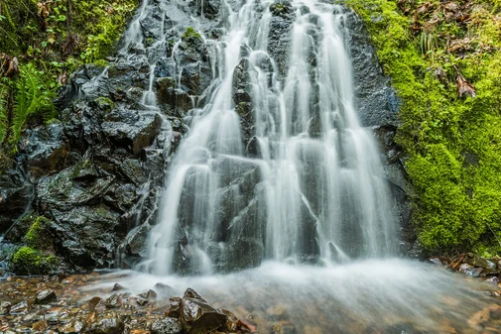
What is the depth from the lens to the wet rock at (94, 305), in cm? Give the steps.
Edge pixels: (83, 306), (105, 301)
Physical size across the view ≈ 23.1 cm
Size in pixels = √((105 - 83)² + (306 - 301)²) = 23 px
Focal length ≈ 310 px
Distance from the camera = focal length · physical size / size in pixels = 310 · 23.1 / 23 = 311.3 cm
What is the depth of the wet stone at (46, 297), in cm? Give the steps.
Edge pixels: (34, 301), (56, 294)
Physical size across the view ≈ 24.0 cm
Size in pixels = √((56 - 34)² + (301 - 294)²) = 23 px
Distance from the camera = focal length · physical size / size in pixels = 310 · 24.0 / 23 = 323.5 cm
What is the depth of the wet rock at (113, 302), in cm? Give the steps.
Edge pixels: (104, 301), (122, 301)
Physical size across the view ≈ 18.0 cm
Size in pixels = 122 - 104 = 18 px
Distance from the camera = focal length · physical size / size in pixels = 310 · 18.0 / 18 = 310.0 cm
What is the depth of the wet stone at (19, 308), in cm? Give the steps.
Edge pixels: (9, 313), (28, 304)
Physical size across the view ≈ 20.2 cm
Size in pixels = √((28 - 9)² + (313 - 304)²) = 21 px
Distance from the camera = focal length · physical size / size in pixels = 310 · 20.2 / 21 = 298.2 cm
